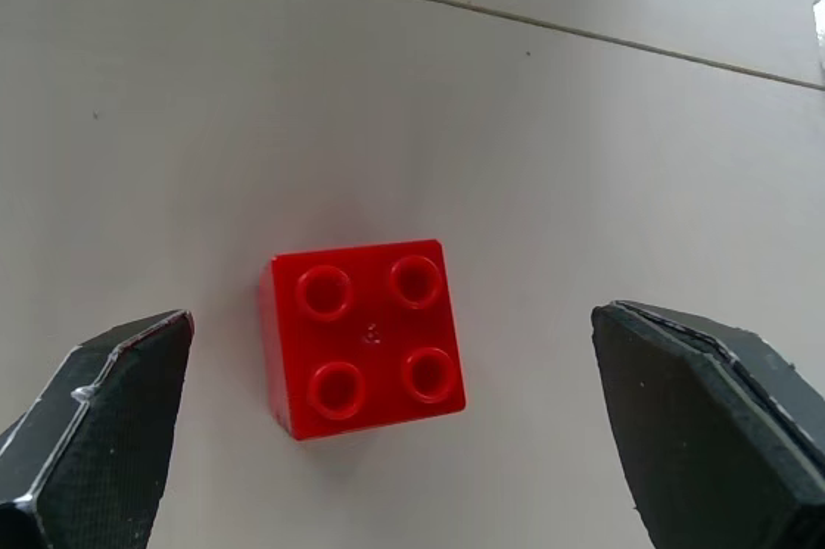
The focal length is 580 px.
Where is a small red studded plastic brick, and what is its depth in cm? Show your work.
Location: (363, 340)
Edges: (349, 248), (371, 428)
Size in the image = √((371 − 349)² + (428 − 248)²) = 181 px
Physical size ≈ 3.2 cm
Distance = focal length × physical size ÷ size in the image = 580 × 3.2 ÷ 181 = 10.3 cm
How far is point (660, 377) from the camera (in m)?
0.077
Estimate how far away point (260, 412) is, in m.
0.116
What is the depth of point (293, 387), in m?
0.101
